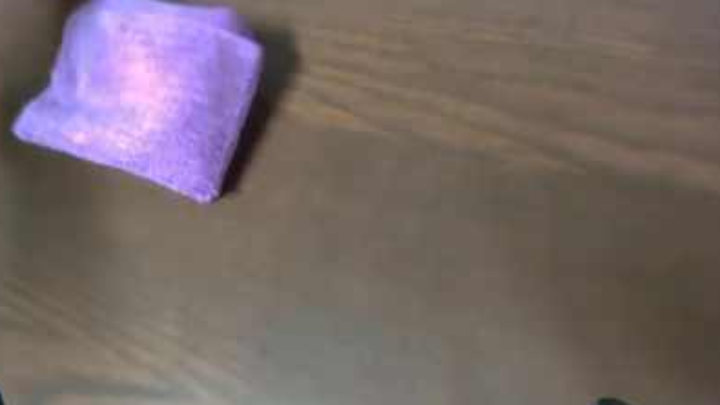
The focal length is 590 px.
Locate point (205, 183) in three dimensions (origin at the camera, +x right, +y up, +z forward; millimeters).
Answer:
(-92, 11, 344)

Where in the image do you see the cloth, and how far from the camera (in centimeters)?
(150, 90), 34.6 centimeters

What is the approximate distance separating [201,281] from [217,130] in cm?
9.0

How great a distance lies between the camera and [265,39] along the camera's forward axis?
41.3cm

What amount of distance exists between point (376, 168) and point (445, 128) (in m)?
0.046

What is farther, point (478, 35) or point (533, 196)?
point (478, 35)

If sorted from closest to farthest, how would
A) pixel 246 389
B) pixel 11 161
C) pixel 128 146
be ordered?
1. pixel 246 389
2. pixel 128 146
3. pixel 11 161

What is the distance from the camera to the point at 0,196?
0.399 m

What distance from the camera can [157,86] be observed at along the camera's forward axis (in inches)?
13.58

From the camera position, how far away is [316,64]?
39.3cm

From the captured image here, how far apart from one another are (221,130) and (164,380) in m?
0.148

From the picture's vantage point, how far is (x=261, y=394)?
0.305 metres

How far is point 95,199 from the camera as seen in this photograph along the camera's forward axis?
0.381 metres

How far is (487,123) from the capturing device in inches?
13.81

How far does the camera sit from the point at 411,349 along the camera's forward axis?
0.302 metres

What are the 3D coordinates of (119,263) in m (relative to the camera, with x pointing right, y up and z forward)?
(-0.151, -0.038, 0.356)

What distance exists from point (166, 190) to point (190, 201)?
0.021 meters

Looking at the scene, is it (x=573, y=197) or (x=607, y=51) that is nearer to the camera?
(x=573, y=197)
